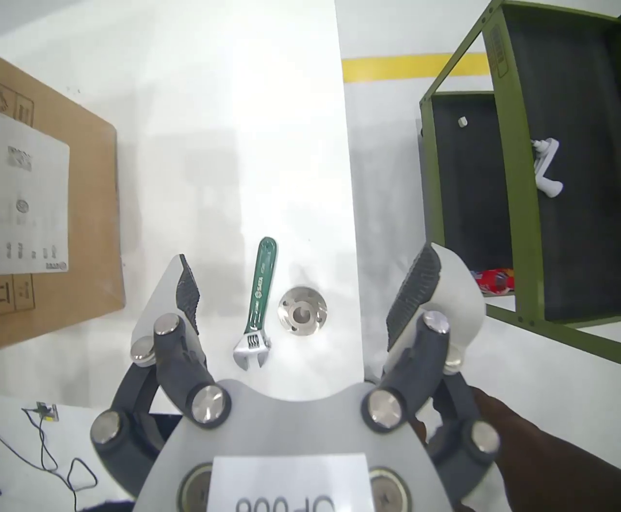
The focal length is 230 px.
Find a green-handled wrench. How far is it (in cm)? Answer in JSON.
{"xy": [257, 301], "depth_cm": 27.3}
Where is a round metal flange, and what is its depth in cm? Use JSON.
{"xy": [302, 311], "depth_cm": 25.7}
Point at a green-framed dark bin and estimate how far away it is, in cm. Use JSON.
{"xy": [486, 195], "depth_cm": 71.4}
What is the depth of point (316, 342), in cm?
27.4
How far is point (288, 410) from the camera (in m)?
0.06
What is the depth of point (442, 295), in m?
0.08
